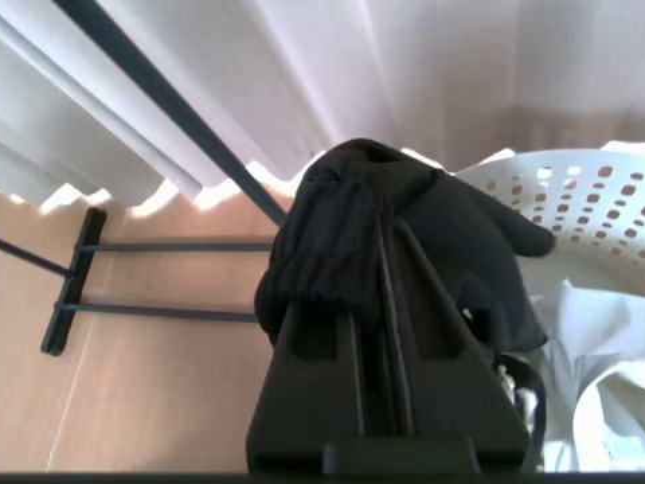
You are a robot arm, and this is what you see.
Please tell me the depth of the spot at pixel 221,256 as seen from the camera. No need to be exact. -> The spot at pixel 221,256 sits about 105 cm away.
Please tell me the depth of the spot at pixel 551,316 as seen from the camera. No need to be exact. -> The spot at pixel 551,316 sits about 54 cm away.
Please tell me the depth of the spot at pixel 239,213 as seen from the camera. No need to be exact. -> The spot at pixel 239,213 sits about 109 cm away.
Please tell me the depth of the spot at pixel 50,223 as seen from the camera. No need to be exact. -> The spot at pixel 50,223 sits about 132 cm away.
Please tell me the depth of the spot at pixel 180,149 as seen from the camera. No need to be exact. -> The spot at pixel 180,149 sits about 95 cm away.
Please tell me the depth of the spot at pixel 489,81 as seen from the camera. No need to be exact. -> The spot at pixel 489,81 sits about 68 cm away.
